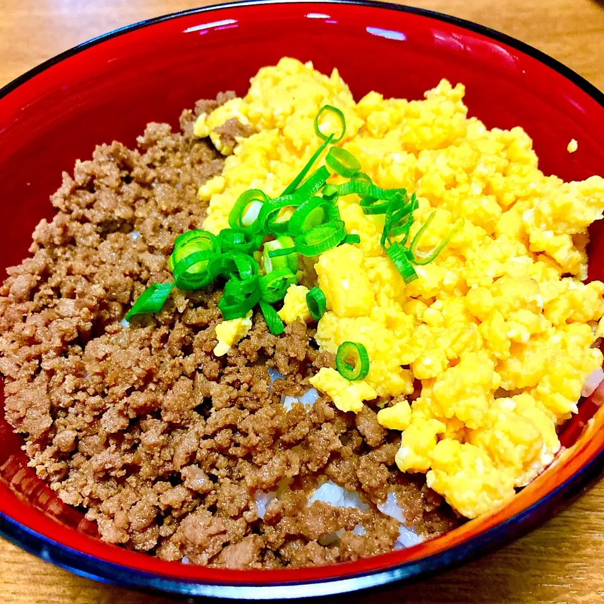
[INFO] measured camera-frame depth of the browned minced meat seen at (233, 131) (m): 0.204
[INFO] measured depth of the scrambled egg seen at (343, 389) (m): 0.165
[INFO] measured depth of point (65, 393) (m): 0.171
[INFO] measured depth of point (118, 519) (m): 0.159
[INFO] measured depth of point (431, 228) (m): 0.182
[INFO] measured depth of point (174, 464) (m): 0.165
